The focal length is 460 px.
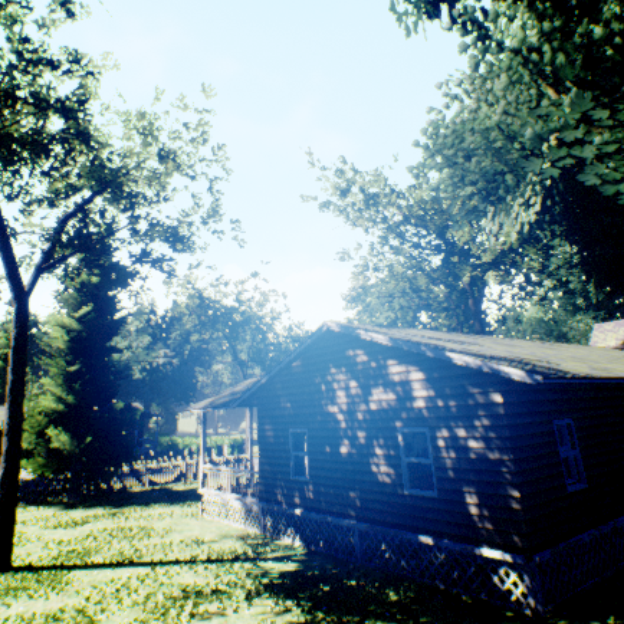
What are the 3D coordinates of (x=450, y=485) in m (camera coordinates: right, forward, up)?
(3.25, 11.44, -3.99)

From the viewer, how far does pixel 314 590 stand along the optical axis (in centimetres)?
1178

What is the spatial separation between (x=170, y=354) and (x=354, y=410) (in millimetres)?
62261

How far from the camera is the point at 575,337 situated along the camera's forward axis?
7799 cm

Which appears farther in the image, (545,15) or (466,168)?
(466,168)

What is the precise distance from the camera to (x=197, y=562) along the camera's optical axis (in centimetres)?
1433

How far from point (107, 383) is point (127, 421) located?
108 inches

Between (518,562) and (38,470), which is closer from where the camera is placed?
(518,562)

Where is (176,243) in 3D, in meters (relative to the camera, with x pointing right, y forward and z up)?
(-6.32, 21.00, 3.24)

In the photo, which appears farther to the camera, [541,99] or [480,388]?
[541,99]

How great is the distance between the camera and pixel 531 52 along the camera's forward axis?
40.2 ft

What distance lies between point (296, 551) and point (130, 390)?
6315 centimetres

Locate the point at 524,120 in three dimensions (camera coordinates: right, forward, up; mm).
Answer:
(7570, 15877, 6896)

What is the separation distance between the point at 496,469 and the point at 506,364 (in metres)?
2.30

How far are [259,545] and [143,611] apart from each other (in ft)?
18.1

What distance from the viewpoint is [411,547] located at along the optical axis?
12.3 m

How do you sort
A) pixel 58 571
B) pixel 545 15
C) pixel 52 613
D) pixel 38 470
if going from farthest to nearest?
pixel 38 470, pixel 58 571, pixel 52 613, pixel 545 15

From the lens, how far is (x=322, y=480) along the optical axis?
49.3ft

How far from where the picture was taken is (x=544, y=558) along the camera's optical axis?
10.0 m

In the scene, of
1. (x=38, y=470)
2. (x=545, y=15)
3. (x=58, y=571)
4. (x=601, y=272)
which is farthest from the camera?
(x=38, y=470)

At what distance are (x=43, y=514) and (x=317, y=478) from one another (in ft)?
53.9

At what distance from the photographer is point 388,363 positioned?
43.3ft

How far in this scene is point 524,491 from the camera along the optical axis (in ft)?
33.8
